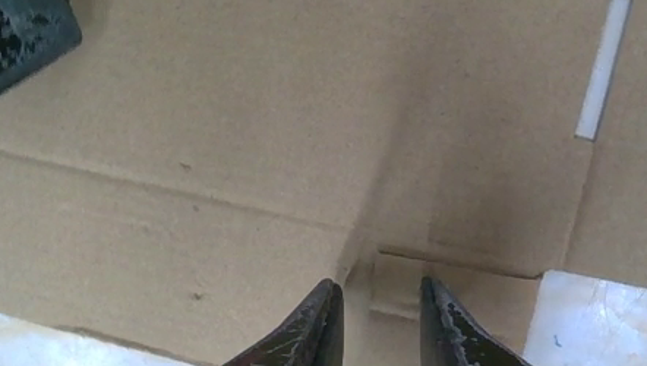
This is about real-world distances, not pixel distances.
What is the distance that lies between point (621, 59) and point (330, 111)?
0.206 ft

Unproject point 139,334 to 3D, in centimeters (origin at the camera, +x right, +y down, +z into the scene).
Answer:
(-4.9, 4.1, 17.7)

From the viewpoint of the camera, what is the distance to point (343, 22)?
13.7 cm

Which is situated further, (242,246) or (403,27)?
(242,246)

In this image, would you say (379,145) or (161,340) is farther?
(161,340)

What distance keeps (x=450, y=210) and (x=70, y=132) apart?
0.10 meters

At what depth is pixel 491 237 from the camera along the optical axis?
0.14 metres

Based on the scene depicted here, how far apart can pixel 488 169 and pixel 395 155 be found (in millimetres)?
21

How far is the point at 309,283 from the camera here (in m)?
0.16

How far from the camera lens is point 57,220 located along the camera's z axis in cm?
17.3

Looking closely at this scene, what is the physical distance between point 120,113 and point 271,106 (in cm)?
3.8

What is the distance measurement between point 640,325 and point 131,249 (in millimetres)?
127

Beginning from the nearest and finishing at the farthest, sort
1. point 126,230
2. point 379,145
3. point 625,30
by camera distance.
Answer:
point 625,30, point 379,145, point 126,230

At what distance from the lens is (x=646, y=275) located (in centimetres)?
13.4

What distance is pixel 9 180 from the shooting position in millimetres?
173

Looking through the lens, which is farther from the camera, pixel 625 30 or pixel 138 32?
pixel 138 32

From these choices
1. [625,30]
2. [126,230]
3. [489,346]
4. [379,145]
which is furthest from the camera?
[126,230]

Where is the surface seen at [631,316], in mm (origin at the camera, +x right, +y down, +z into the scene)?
(71, 31, 138)

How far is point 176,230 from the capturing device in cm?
16.4

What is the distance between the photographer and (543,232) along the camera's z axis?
0.14 metres

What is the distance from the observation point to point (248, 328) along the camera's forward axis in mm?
167

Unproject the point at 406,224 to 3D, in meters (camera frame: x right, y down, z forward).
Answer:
(0.020, 0.010, 0.146)

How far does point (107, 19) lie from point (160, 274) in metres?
0.06
